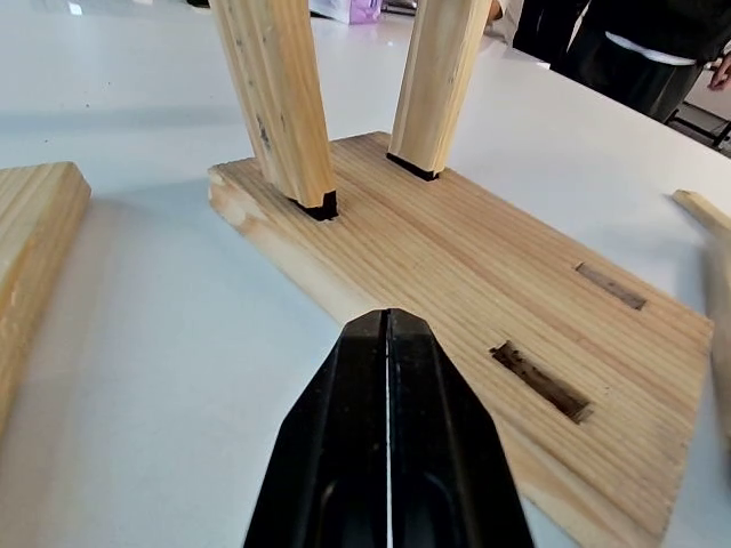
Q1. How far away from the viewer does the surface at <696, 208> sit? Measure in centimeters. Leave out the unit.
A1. 33.0

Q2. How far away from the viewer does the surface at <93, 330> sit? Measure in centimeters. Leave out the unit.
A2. 13.2

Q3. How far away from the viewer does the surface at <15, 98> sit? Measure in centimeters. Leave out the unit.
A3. 23.5

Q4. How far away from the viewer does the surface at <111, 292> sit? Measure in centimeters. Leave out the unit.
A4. 14.4

